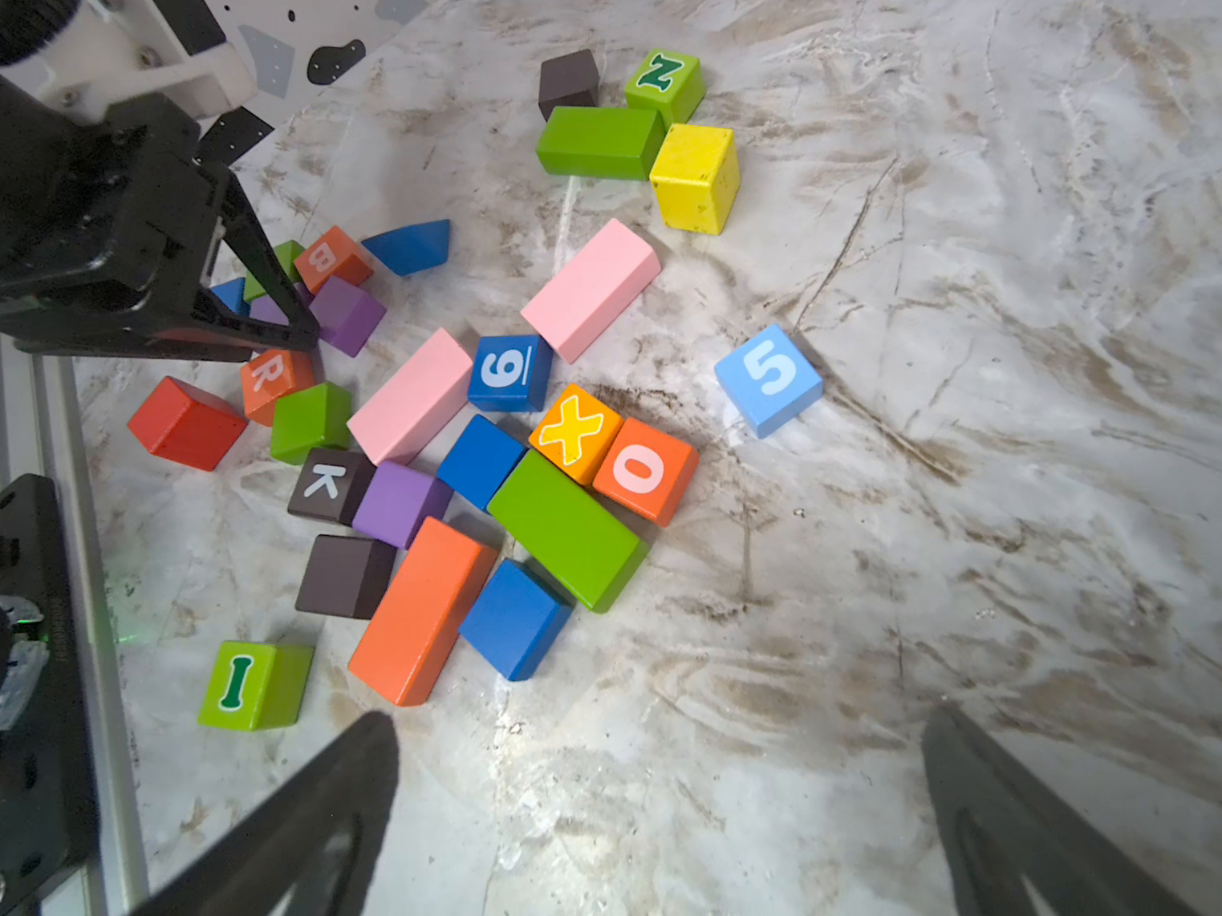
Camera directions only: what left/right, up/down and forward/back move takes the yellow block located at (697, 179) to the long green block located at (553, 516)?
Left 2.2 inches, down 5.0 inches and back 0.8 inches
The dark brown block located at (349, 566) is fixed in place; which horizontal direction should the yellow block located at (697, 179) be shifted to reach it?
Left
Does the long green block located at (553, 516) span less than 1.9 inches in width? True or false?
True
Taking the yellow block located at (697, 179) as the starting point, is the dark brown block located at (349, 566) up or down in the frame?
Down
